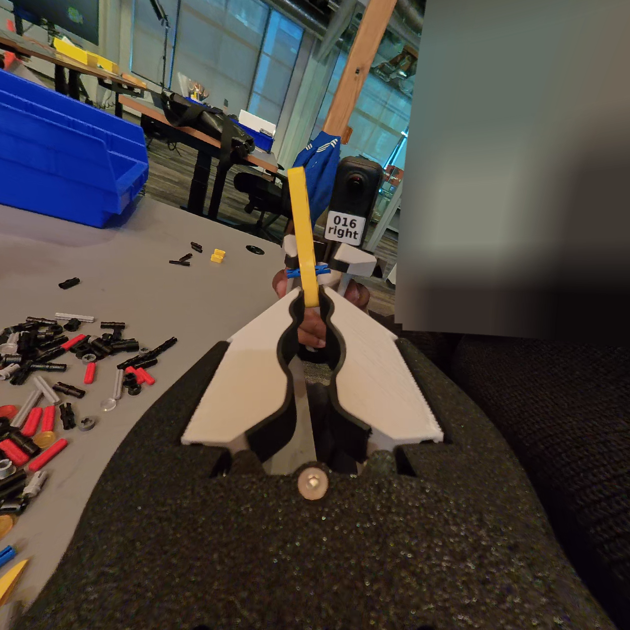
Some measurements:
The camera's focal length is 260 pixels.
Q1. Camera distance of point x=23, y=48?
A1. 185.6 centimeters.

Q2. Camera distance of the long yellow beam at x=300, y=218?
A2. 13.3 centimeters.

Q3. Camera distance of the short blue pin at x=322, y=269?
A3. 14.5 centimeters.

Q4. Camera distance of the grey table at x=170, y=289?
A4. 28.9 centimeters.

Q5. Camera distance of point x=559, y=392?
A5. 17.4 centimeters.

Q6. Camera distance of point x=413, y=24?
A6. 289.2 centimeters.

